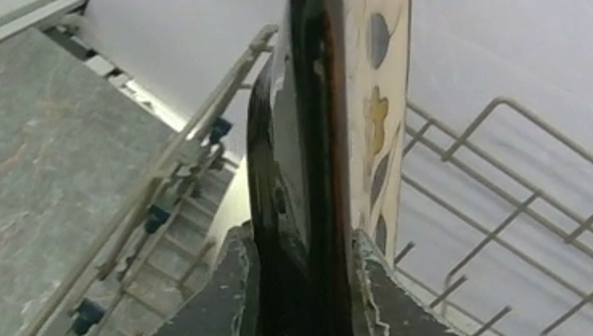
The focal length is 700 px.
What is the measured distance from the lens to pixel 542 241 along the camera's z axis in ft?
1.973

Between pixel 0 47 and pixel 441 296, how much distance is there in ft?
1.464

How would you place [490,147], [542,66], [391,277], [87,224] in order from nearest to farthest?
[391,277], [87,224], [542,66], [490,147]

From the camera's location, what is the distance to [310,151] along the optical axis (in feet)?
0.330

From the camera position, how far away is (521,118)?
596mm

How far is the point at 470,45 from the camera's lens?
58.2 centimetres

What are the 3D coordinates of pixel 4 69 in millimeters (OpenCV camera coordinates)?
(-240, -81, 579)

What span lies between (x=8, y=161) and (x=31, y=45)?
0.139m

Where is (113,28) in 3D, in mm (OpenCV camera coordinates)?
(-184, -141, 706)

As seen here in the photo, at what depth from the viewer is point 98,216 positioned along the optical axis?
20.79 inches

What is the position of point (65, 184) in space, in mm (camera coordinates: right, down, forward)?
(-174, 12, 532)

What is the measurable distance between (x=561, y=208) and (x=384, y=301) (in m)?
0.516

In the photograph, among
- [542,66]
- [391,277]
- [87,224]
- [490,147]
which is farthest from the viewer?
[490,147]

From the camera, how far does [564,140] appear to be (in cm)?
54.8

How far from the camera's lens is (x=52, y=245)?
1.612 feet

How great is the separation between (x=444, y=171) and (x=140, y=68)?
0.329 m

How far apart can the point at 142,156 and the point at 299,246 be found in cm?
50.0

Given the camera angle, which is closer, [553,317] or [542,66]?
[542,66]

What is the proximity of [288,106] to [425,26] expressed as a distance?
51.3 centimetres

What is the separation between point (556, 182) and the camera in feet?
1.999

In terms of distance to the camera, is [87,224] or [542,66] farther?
[542,66]

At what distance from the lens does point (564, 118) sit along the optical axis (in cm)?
58.1

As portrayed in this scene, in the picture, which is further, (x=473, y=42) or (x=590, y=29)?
(x=473, y=42)
